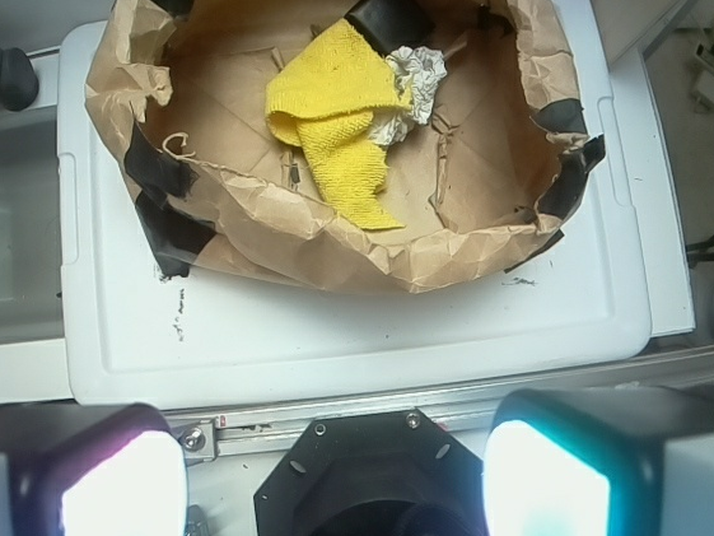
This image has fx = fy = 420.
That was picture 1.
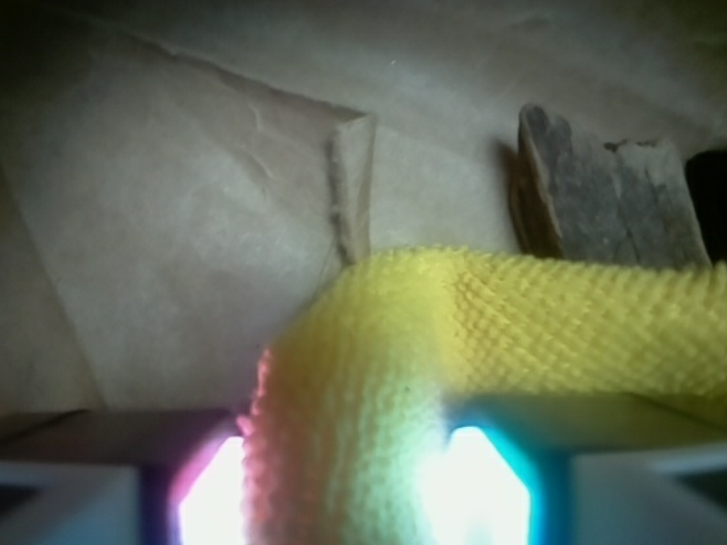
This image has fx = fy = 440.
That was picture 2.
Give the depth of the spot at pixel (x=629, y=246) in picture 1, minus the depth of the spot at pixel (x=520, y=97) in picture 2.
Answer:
0.250 metres
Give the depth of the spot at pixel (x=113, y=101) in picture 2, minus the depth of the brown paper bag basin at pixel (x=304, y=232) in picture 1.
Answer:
-0.118 metres
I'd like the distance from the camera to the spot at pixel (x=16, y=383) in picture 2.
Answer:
about 0.066 metres
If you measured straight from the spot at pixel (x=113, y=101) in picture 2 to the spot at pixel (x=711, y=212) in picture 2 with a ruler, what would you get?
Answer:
about 0.098 metres
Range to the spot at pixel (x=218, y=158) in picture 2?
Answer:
about 0.072 metres
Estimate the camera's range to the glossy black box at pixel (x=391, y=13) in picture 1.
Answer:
about 0.290 metres
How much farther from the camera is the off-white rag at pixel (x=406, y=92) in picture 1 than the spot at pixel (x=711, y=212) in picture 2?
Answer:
0.218 metres
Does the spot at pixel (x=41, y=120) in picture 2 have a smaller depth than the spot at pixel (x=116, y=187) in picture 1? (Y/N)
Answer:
Y
